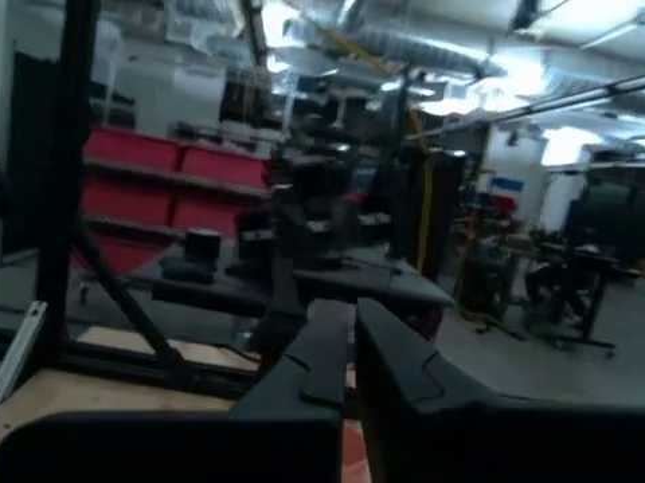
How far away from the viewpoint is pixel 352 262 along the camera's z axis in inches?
48.48

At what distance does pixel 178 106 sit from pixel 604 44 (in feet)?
13.297

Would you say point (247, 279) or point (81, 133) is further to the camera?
point (247, 279)

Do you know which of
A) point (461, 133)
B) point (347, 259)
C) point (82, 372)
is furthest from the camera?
point (461, 133)

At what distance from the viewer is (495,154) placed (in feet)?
16.204

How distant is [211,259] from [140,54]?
3700mm

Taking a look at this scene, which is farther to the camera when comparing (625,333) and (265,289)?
(625,333)

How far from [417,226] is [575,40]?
3893mm

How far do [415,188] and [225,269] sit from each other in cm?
63.7

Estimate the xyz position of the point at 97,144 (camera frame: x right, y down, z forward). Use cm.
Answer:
(-128.7, -55.7, 242.4)

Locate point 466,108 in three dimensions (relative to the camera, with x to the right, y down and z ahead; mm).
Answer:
(1514, -1408, 4708)

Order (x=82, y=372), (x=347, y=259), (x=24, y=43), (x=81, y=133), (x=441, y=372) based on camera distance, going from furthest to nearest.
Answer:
(x=24, y=43)
(x=347, y=259)
(x=82, y=372)
(x=81, y=133)
(x=441, y=372)

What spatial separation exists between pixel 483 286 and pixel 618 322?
1996 mm

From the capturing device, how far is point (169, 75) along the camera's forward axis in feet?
13.148

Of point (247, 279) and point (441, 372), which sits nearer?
point (441, 372)

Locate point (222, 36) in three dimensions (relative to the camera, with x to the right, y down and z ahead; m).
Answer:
(-0.966, -1.972, 4.158)

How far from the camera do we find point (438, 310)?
1.103 m

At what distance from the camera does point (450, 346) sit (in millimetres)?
3642

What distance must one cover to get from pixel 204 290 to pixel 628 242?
5.089 m

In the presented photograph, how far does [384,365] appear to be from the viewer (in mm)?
72

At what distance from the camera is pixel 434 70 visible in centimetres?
440.8

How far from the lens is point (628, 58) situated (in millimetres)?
4357

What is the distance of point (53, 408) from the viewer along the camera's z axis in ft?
1.840
